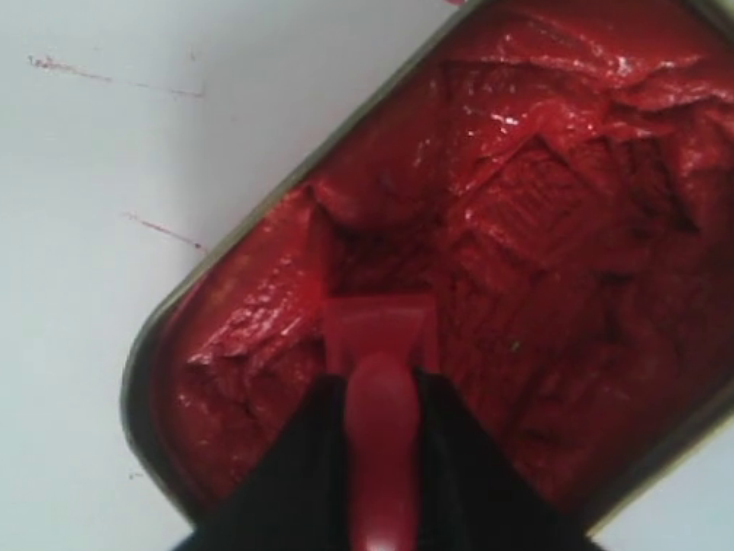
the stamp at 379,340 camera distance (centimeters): 12.4
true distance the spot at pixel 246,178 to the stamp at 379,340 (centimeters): 5.7
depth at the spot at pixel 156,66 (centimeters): 15.9
